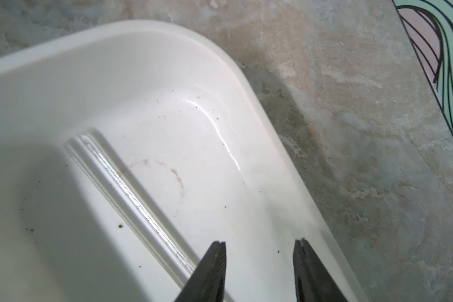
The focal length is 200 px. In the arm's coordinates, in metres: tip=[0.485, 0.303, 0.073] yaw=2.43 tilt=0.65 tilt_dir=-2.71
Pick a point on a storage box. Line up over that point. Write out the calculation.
Storage box: pixel (153, 31)
Spot straight below the gripper: (233, 218)
Error right in the picture ≈ -0.055 m
Error up in the picture ≈ 0.104 m
Picture right, in the arm's axes = (cos(yaw), sin(yaw)) = (cos(2.43), sin(2.43)) = (-0.757, 0.653)
Picture up, in the arm's axes = (-sin(yaw), cos(yaw)) = (-0.653, -0.757)
Move = error right × picture right + error up × picture up = -0.055 × (-0.757, 0.653) + 0.104 × (-0.653, -0.757) = (-0.026, -0.115) m
New position = tip + move = (0.485, 0.303) + (-0.026, -0.115) = (0.459, 0.188) m
Length of the move = √((-0.026)² + (-0.115)²) = 0.118 m
Already lined up (within 0.02 m)? 0.118 ≥ 0.02, so no
